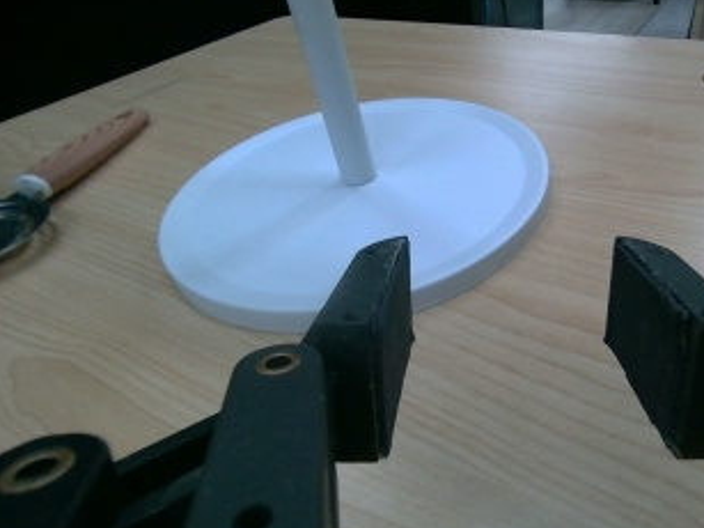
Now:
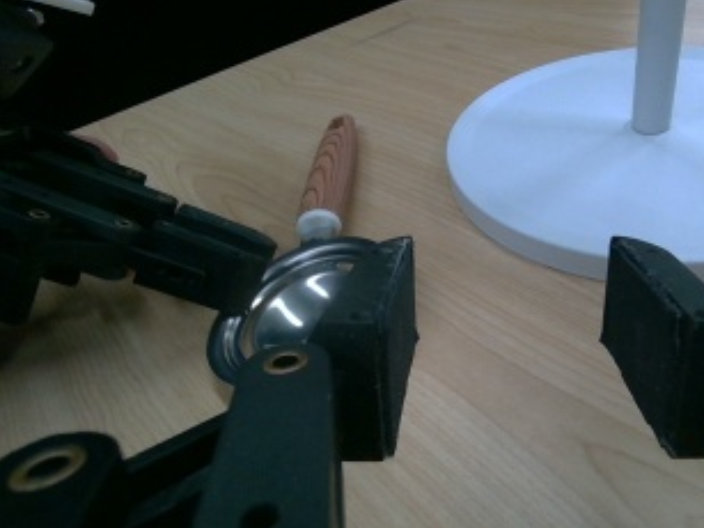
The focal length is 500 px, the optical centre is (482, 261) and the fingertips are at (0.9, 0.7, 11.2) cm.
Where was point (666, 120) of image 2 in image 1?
[370, 170]
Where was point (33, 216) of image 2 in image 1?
out of view
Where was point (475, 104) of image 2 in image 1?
[207, 168]
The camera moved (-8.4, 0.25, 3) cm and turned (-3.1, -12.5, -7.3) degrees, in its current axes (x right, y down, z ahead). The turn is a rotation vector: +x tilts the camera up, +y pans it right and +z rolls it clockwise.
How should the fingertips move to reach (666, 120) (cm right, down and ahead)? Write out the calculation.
Match in image 1: (370, 170)
Lens distortion: small
With the camera's turn undone = (370, 170) rotated by (3.1, 12.5, 7.3) degrees = (494, 138)
Disparity in x = 494 − 666 = -172 px
Pixels from centre = 494 − 482 = 12 px
Depth = (focal length × move right − pixels from centre × move ahead) / disparity = (500 × (-8.4) − 12 × 3) / (-172) = (-4200 − 36) / (-172) = -4236 / (-172) = 24.6 cm
Right of the camera = (x − centre x) × depth / focal length = (666 − 482) × 24.6 / 500 = 9.1 cm
Down from the camera = (y − centre y) × depth / focal length = (120 − 261) × 24.6 / 500 = -6.9 cm
Offset = (right, down, depth) − fingertips = (9.1, -6.9, 24.6) − (0.9, 0.7, 11.2) = (8.2, -7.6, 13.4) cm
Between the fingers? no
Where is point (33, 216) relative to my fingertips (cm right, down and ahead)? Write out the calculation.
Match in image 1: out of view, so can't triangulate
Depth ≈ 14.9 cm
Right of the camera = (x − centre x) × depth / focal length = (33 − 482) × 14.9 / 500 = -13.4 cm
Down from the camera = (y − centre y) × depth / focal length = (216 − 261) × 14.9 / 500 = -1.3 cm
Offset = (right, down, depth) − fingertips = (-13.4, -1.3, 14.9) − (0.9, 0.7, 11.2) = (-14.3, -2.0, 3.7) cm
Between the fingers? no
